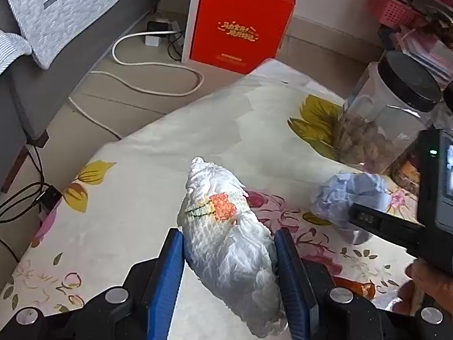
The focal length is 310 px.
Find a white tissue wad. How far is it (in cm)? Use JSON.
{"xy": [231, 252], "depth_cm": 10.3}
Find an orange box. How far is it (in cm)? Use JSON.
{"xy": [248, 0], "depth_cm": 75.8}
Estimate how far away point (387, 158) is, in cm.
39.6
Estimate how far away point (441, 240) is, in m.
0.163
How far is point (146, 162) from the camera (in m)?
0.360
